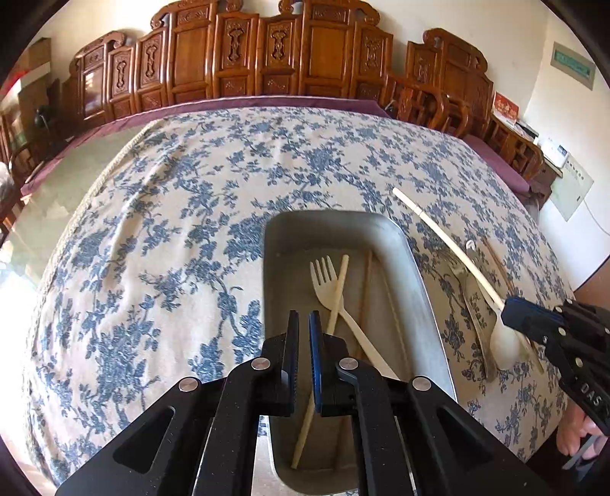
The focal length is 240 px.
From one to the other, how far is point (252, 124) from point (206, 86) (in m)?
0.850

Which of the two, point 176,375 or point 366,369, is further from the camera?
point 176,375

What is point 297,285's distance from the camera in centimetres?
21.5

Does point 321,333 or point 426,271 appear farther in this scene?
point 426,271

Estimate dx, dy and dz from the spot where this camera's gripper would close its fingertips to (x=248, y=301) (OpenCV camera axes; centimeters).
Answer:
(-5.0, 0.3, 7.2)

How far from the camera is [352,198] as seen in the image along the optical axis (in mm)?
304

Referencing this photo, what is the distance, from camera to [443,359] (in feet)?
0.430

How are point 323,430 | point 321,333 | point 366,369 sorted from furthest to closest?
point 323,430 > point 321,333 > point 366,369

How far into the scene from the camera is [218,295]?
0.667 ft

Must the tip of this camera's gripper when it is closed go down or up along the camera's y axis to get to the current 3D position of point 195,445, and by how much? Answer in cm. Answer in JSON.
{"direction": "down", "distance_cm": 2.1}

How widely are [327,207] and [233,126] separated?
0.312m

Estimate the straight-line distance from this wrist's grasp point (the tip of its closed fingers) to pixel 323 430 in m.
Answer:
0.096

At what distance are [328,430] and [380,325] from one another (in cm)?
10.3

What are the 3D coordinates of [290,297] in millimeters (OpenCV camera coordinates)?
(-12, 33, 208)

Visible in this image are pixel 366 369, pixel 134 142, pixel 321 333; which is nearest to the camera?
pixel 366 369

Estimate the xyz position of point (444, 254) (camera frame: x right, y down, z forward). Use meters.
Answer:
(0.179, -0.007, 0.262)

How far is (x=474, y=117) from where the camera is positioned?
1.030 m

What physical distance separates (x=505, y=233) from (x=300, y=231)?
15.35 inches

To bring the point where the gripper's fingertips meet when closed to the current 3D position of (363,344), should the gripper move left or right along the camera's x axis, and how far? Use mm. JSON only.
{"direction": "right", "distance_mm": 49}

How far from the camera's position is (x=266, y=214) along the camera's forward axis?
0.271 m

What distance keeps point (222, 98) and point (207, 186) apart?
38.16 inches

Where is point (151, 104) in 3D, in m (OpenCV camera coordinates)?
(-0.846, -0.858, 0.877)

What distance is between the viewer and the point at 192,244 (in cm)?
23.4

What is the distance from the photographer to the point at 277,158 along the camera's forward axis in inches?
13.73

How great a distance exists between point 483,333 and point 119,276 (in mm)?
411

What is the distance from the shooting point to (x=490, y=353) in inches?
7.22

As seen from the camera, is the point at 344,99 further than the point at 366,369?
Yes
